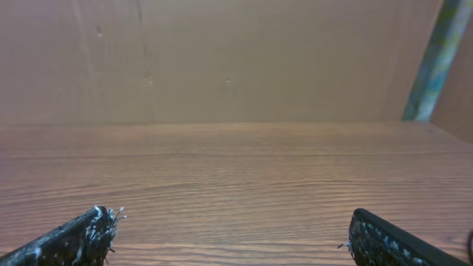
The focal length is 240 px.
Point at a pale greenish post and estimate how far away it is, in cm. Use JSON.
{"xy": [436, 60], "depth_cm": 59.0}
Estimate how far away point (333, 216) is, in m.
0.340
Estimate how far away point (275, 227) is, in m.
0.322
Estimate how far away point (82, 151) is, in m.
0.501
